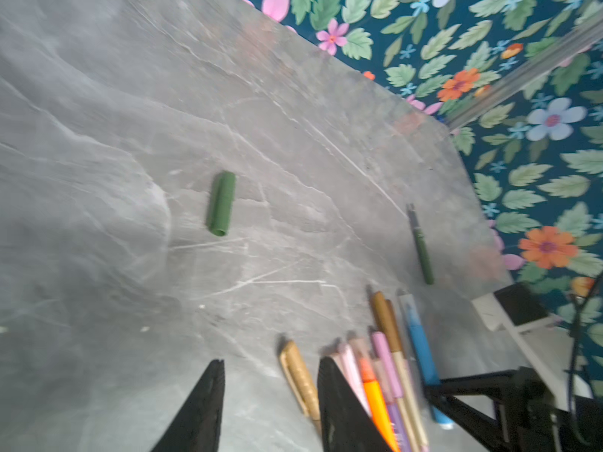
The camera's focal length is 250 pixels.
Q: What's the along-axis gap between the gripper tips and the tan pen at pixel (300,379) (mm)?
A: Something like 68 mm.
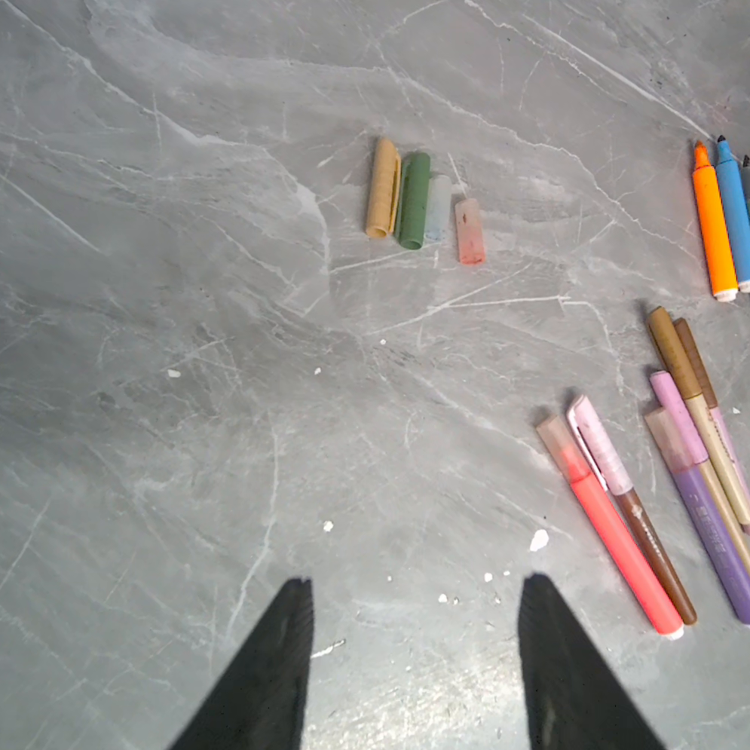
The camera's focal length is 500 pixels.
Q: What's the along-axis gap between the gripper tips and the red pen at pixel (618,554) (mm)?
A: Something like 139 mm.
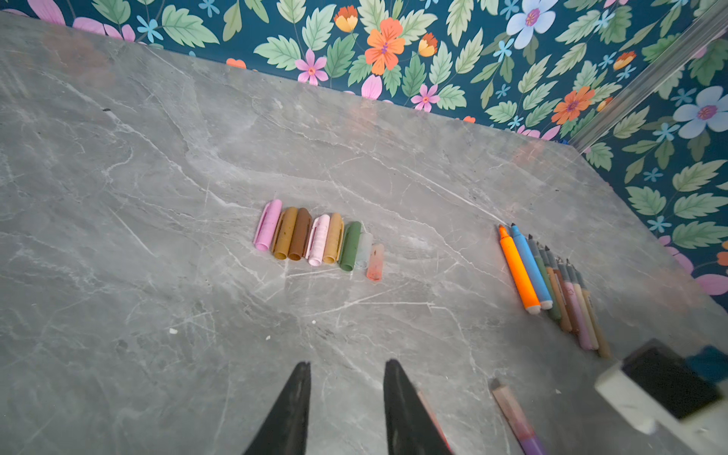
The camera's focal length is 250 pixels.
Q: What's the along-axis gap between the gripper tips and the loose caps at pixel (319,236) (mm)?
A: Something like 175 mm.
